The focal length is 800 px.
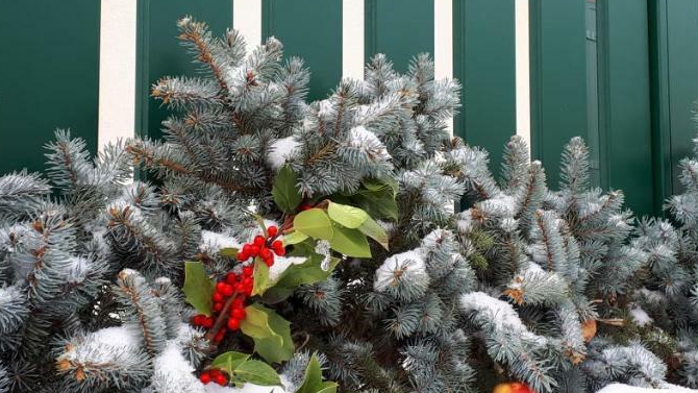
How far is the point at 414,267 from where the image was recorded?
1.00 metres

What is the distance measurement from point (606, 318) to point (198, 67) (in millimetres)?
774

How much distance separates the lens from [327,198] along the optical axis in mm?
1037

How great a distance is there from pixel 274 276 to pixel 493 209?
0.38 m

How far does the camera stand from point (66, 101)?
107 centimetres

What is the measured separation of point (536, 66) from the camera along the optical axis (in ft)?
5.25

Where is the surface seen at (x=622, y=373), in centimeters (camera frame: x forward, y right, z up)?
(126, 43, -28)

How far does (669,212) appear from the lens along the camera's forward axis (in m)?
1.73

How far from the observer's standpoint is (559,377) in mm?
1200

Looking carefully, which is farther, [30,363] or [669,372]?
[669,372]

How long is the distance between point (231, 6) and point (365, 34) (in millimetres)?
250

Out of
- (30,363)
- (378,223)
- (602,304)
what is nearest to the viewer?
(30,363)

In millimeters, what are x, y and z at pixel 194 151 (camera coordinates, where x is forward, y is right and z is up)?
(1056, -206, 59)

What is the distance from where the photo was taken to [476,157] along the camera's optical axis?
125 centimetres

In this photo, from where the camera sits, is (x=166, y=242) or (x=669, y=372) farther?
(x=669, y=372)

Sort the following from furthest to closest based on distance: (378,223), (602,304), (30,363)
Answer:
1. (602,304)
2. (378,223)
3. (30,363)

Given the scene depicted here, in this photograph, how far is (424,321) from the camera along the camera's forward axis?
40.7 inches

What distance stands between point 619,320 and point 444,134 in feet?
1.35

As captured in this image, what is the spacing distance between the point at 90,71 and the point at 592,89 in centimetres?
269

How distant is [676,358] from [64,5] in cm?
113

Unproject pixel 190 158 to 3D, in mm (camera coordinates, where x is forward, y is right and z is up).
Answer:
(1052, -211, 49)

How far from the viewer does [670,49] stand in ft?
5.93

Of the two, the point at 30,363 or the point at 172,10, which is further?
the point at 172,10
